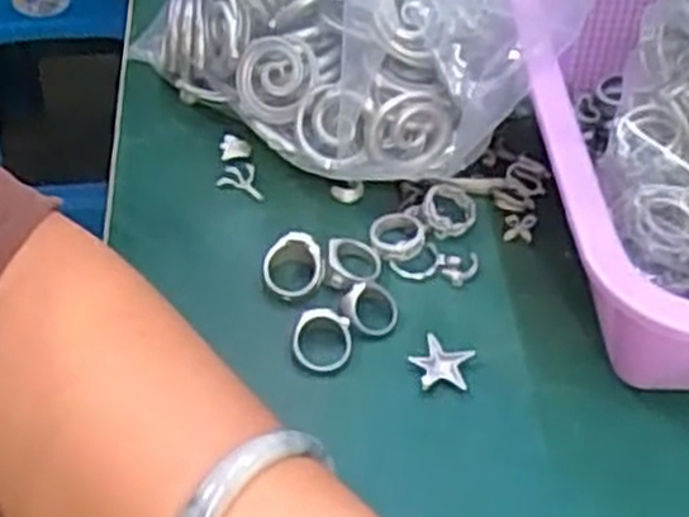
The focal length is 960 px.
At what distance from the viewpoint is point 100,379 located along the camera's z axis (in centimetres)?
28.4

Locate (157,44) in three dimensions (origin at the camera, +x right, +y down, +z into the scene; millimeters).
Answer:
(-95, -109, 484)

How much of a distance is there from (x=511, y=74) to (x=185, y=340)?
0.16 meters

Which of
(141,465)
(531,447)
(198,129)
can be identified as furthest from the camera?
(198,129)

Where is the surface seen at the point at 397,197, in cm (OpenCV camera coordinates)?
(2.4, -2.8, 43.4)

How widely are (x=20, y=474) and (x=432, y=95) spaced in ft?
0.74

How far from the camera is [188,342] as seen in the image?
303 millimetres

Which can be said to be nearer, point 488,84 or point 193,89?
point 488,84

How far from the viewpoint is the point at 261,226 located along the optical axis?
410 mm

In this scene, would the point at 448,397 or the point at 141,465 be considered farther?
the point at 448,397

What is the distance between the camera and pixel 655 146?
1.168 ft

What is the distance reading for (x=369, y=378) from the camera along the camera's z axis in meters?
0.37

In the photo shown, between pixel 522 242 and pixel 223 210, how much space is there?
131mm

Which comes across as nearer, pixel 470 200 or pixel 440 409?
pixel 440 409

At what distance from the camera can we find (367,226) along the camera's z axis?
0.41 metres

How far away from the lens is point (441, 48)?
0.40 metres

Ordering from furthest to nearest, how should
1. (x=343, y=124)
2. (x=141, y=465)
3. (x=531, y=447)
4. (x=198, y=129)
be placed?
(x=198, y=129) → (x=343, y=124) → (x=531, y=447) → (x=141, y=465)

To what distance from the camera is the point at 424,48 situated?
40.0 cm

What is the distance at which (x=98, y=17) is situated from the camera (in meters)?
0.99

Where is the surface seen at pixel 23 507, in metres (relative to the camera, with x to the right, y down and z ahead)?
(-0.099, 0.077, 0.291)

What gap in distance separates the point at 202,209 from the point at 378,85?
9.3 centimetres

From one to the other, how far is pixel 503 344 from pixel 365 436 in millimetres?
71
